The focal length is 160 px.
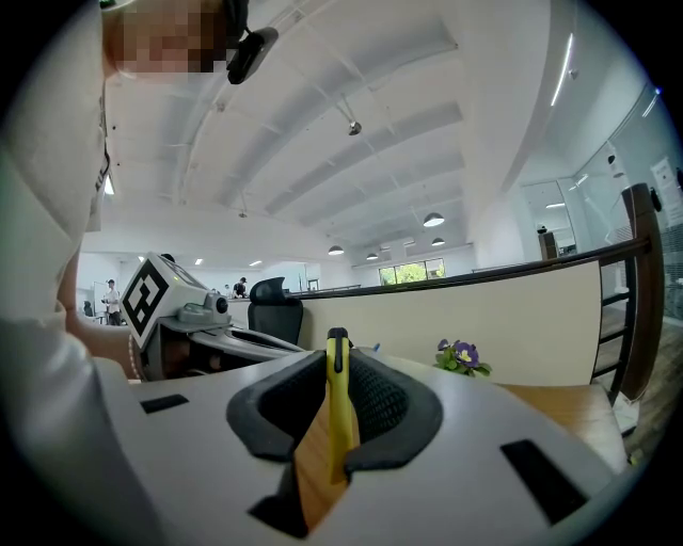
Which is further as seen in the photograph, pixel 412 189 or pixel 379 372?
pixel 412 189

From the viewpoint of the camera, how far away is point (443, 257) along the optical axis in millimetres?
5143

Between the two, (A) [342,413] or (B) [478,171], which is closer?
(A) [342,413]

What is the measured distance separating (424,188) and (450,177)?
75.7cm

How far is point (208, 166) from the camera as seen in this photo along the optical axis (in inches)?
87.18

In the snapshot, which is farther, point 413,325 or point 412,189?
point 412,189

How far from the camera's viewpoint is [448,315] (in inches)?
21.26

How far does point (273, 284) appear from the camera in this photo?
965 mm

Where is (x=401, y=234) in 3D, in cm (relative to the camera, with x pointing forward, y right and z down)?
(586.8, 234.7, -140.2)

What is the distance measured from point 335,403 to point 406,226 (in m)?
6.227

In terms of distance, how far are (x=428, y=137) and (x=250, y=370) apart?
12.877 ft

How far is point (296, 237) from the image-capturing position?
5430 mm

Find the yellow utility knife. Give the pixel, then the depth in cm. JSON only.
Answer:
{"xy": [343, 411], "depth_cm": 8.8}

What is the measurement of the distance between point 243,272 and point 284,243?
5.593ft

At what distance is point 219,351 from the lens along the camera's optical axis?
0.322 ft

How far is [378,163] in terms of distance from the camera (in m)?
3.104

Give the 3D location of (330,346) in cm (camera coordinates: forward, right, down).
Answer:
(11.5, -0.8, 5.7)

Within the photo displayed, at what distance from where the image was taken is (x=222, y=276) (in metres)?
4.604
